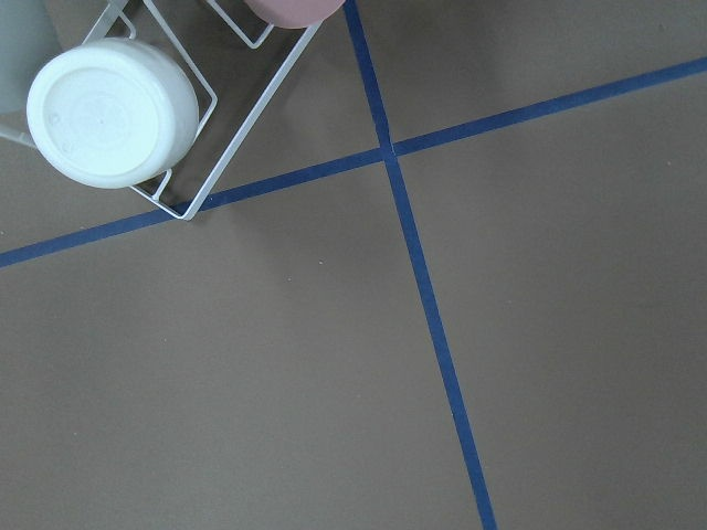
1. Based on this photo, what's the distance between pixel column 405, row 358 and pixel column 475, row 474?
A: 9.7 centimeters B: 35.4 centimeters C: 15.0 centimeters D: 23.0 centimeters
A: 9.7 centimeters
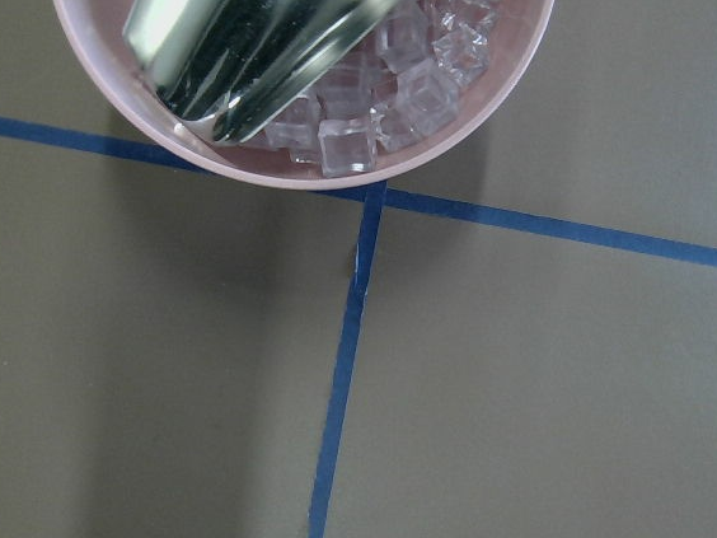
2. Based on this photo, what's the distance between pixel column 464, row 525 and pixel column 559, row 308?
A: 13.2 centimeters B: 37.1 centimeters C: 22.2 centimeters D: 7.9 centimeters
A: 13.2 centimeters
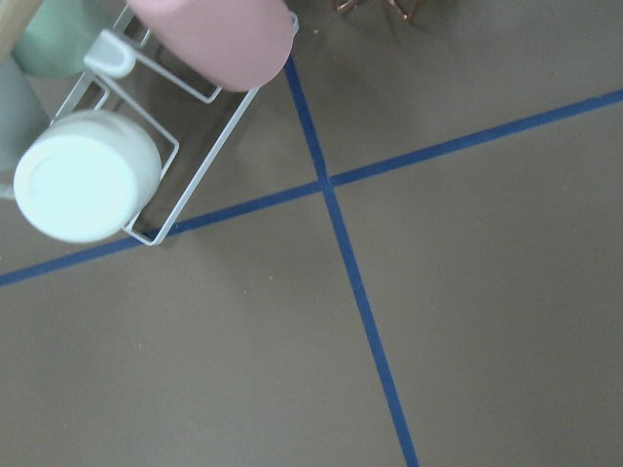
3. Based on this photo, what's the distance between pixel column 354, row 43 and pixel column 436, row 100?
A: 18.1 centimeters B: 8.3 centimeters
B: 8.3 centimeters
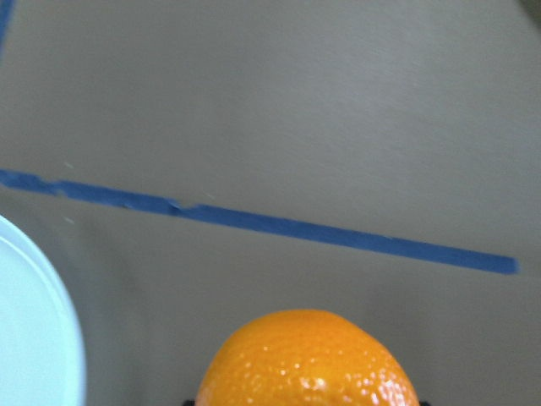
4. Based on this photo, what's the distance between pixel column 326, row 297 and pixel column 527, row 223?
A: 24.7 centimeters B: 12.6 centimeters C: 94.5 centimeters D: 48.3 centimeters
B: 12.6 centimeters
